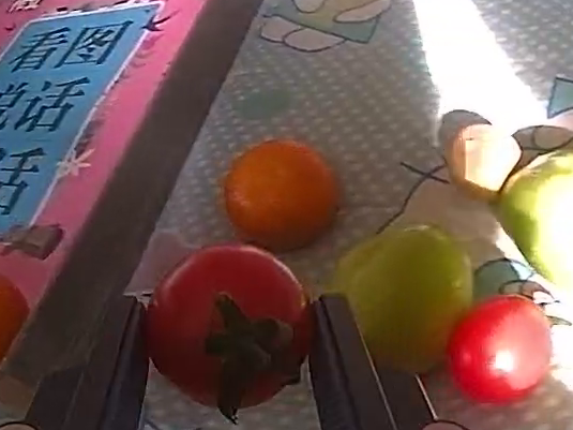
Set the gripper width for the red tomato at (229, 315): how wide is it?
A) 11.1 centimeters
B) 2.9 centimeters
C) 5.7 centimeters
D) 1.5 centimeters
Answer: B
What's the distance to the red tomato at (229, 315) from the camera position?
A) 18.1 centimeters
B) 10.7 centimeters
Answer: B
